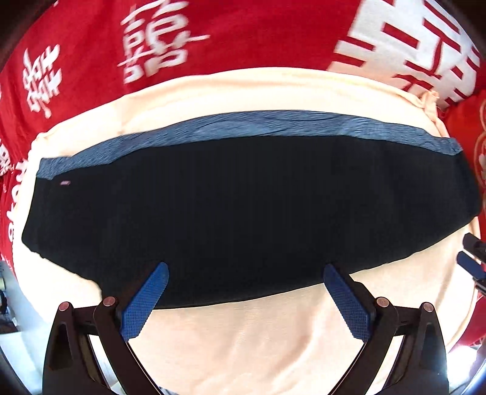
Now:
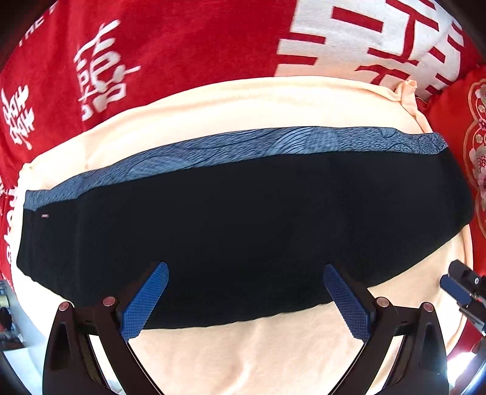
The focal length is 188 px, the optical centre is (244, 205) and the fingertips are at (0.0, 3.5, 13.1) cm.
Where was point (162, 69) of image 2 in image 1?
[232, 43]
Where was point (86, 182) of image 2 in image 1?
[129, 144]
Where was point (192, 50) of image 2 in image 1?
[265, 32]
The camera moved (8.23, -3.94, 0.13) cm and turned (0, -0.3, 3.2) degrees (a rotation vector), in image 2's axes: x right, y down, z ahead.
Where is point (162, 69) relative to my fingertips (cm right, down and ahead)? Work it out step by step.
In image 1: (232, 43)
Lens distortion: too large to triangulate
Depth by eye ≈ 18.5 cm
Right of the camera ≈ -11.0 cm
Down from the camera ≈ -18.4 cm
Offset = (right, down, depth) - fingertips = (-11.0, -18.4, 18.5) - (0.0, 3.5, 13.1) = (-11.0, -21.9, 5.4) cm
If I closed now, would that point be between the fingertips? no
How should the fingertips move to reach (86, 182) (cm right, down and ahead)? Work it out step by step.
In image 1: (129, 144)
Lens distortion: too large to triangulate
Depth by eye ≈ 21.0 cm
Right of the camera ≈ -24.2 cm
Down from the camera ≈ -3.6 cm
Offset = (right, down, depth) - fingertips = (-24.2, -3.6, 21.0) - (0.0, 3.5, 13.1) = (-24.2, -7.1, 7.9) cm
If I closed now, would that point be between the fingertips? no
